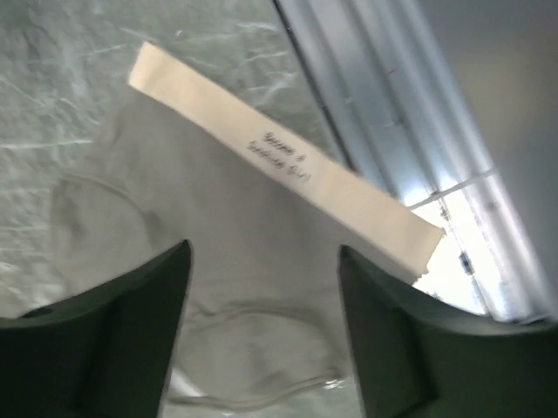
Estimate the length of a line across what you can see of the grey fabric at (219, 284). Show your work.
Real size ≈ 29.1 cm
Opposite edges: (64, 176), (346, 372)
Apparent size = √((346 − 64)² + (372 − 176)²) = 343 px
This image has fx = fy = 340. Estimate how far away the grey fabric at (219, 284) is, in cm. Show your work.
Distance = focal length × real size / apparent size = 340 × 29.1 / 343 = 28.8 cm
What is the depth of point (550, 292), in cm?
24.2
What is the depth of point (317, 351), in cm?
26.9
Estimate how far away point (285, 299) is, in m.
0.271
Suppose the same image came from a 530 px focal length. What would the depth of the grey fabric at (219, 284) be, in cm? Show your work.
Distance = focal length × real size / apparent size = 530 × 29.1 / 343 = 45.0 cm
